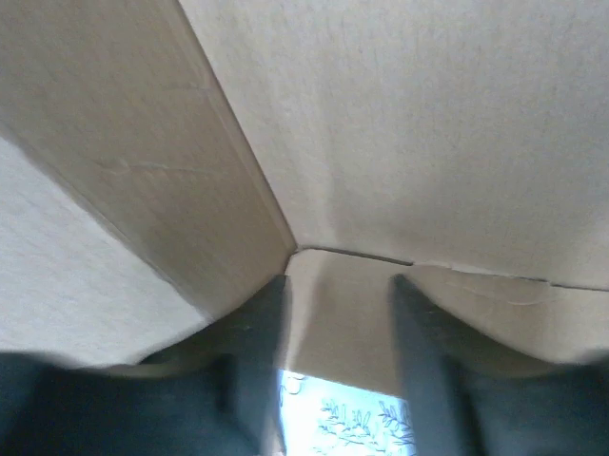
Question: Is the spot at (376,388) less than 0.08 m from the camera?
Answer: Nope

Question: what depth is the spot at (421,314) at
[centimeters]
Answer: 10.0 cm

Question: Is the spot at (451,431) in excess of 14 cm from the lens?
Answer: Nope

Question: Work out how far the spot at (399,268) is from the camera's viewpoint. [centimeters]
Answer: 19.5 cm

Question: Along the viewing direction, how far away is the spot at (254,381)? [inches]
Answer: 3.9 in

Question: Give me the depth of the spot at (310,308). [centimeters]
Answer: 20.3 cm

